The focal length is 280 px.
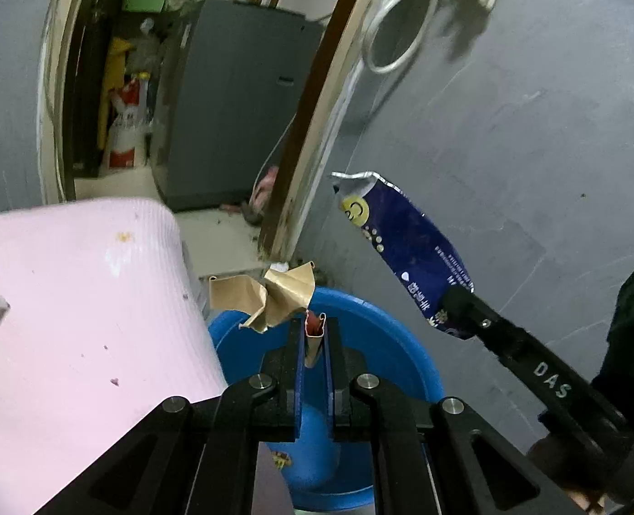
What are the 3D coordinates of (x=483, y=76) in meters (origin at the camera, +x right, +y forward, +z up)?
(0.379, 0.446, 0.404)

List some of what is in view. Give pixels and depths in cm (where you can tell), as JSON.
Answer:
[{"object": "pink-covered table", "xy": [59, 312]}, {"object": "blue basin", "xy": [381, 335], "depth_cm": 35.4}, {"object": "crumpled brown paper scrap", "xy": [272, 296], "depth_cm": 13.0}, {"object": "grey fridge", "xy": [235, 108], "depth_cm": 87.7}, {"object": "wrapper", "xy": [404, 243], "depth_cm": 18.5}]

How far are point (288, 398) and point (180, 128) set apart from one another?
996mm

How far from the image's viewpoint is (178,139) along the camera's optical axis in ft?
2.74

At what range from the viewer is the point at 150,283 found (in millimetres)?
171

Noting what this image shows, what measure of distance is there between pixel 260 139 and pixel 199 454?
1119 mm

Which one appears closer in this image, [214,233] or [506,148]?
[506,148]

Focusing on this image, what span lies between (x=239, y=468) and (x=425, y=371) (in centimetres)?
30.7

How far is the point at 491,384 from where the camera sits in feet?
1.74

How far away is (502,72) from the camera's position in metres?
0.41

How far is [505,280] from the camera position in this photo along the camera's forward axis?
501 millimetres

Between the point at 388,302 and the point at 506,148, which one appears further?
the point at 388,302

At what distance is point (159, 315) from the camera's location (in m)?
0.15

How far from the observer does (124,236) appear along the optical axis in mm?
191

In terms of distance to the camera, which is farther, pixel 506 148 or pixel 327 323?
pixel 506 148

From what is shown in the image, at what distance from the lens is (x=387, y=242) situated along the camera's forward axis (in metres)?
0.19

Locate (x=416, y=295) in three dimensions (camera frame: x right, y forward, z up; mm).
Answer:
(68, 181, -26)

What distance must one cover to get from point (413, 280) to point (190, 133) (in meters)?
0.95
